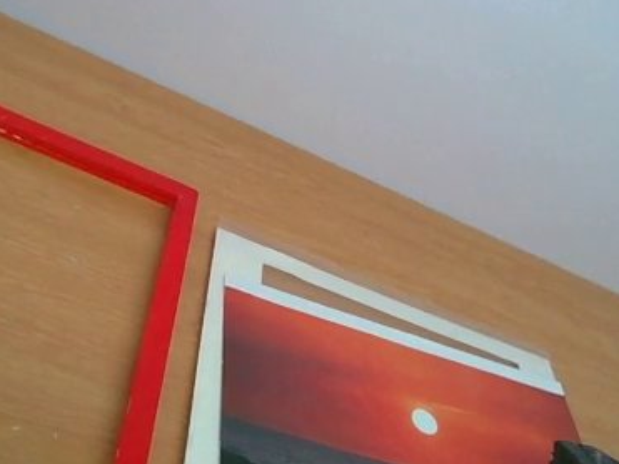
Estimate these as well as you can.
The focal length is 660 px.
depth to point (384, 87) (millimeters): 776
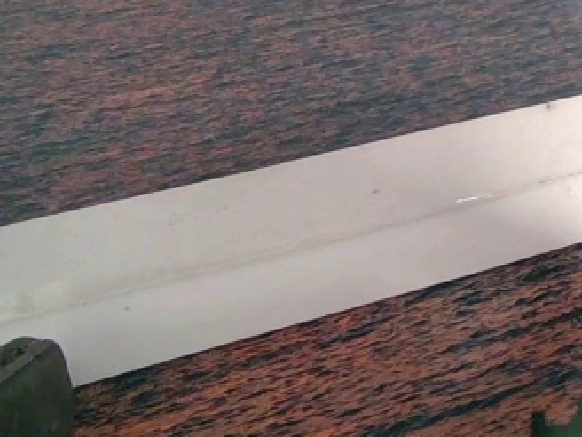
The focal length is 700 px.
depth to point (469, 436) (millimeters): 118
